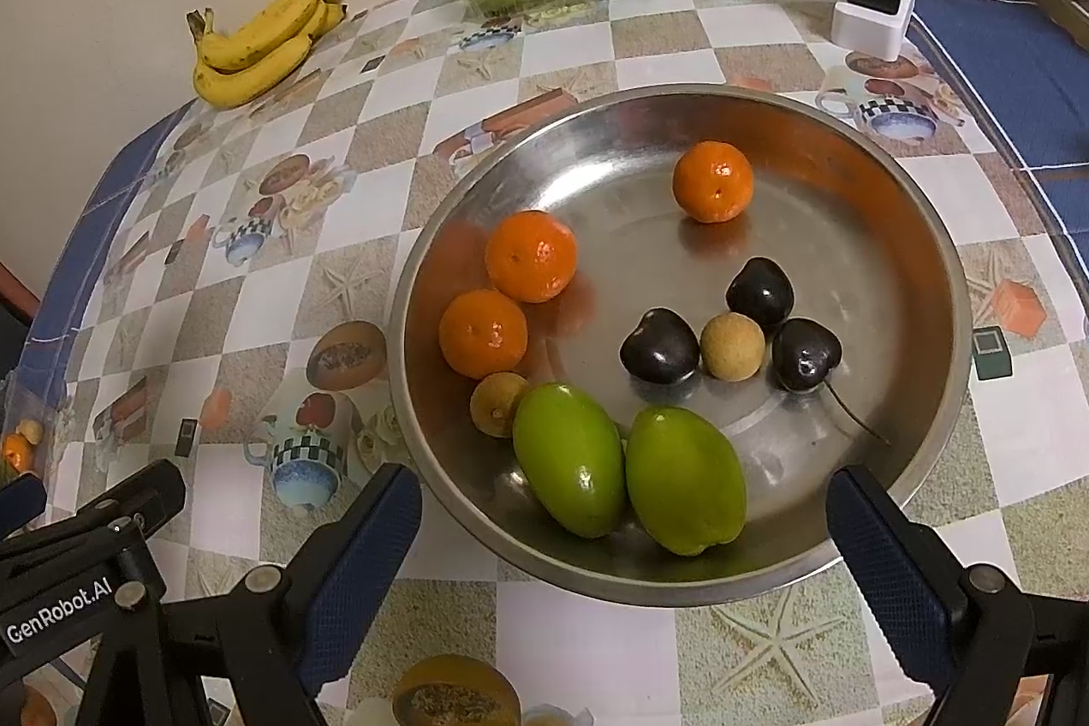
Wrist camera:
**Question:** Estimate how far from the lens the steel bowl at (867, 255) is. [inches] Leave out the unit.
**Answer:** 8.5

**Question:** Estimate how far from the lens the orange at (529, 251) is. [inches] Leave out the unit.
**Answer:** 8.4

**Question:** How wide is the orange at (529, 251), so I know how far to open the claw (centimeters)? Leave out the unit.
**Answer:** 4.0

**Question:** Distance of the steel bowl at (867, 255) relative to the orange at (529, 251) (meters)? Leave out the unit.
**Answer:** 0.149

